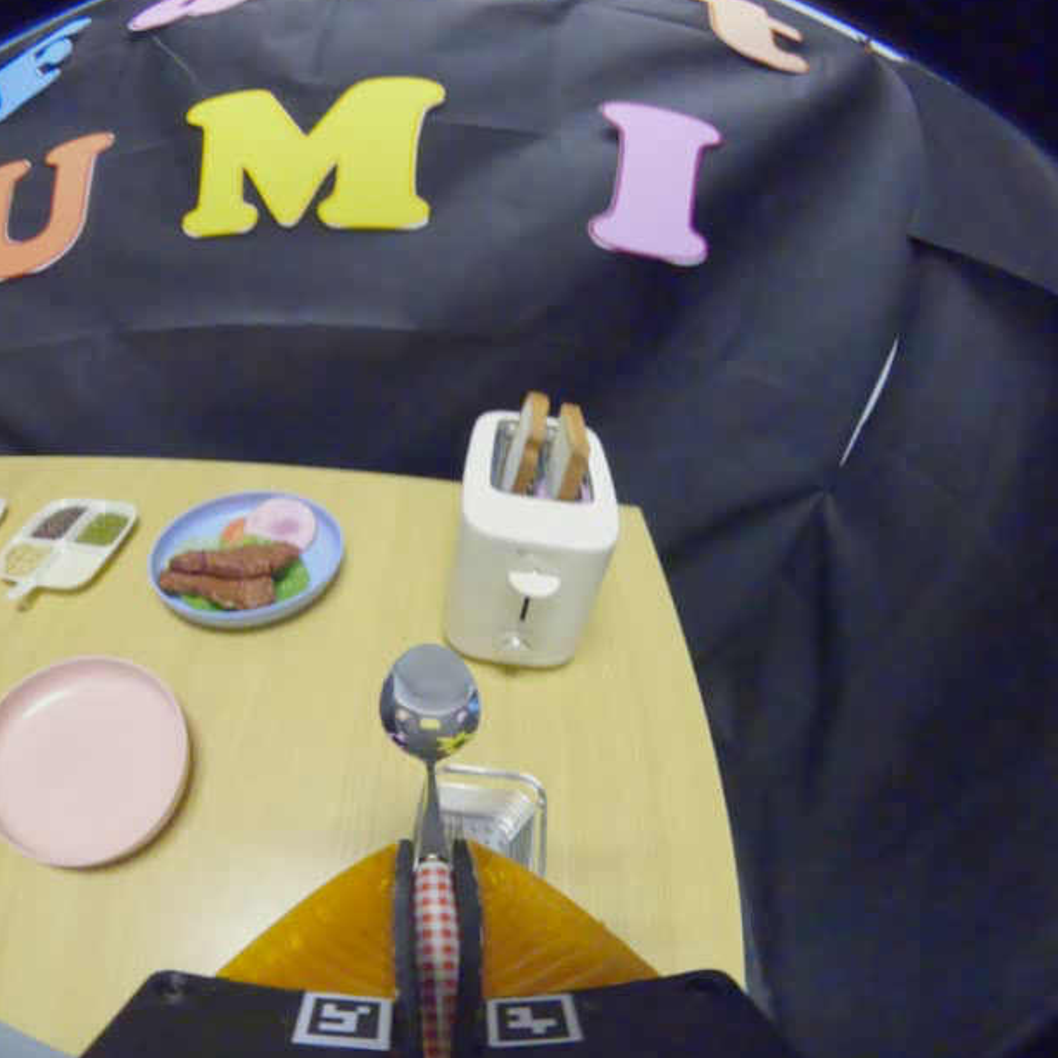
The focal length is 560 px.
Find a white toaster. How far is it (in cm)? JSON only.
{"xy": [530, 553], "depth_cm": 40.4}
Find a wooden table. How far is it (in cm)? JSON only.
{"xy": [299, 736], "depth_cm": 43.1}
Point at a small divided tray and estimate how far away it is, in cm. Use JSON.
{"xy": [64, 542], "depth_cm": 54.1}
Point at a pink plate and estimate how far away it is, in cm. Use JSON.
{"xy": [80, 762], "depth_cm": 36.8}
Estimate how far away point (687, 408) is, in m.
0.738
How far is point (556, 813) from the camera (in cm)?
39.1
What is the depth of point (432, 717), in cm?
18.4
